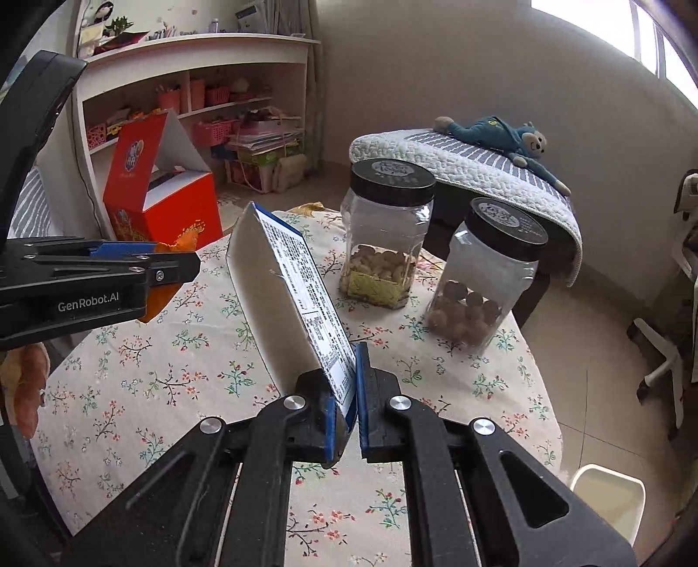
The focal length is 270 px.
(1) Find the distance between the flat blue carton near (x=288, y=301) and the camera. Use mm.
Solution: 88 millimetres
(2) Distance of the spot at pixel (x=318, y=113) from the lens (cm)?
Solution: 113.6 centimetres
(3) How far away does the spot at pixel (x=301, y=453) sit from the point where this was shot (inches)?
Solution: 2.4 inches
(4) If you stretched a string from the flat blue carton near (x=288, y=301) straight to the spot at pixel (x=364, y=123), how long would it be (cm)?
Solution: 126.7 centimetres
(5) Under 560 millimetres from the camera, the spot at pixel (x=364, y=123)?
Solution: nope
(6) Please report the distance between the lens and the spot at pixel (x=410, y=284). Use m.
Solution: 0.333 metres
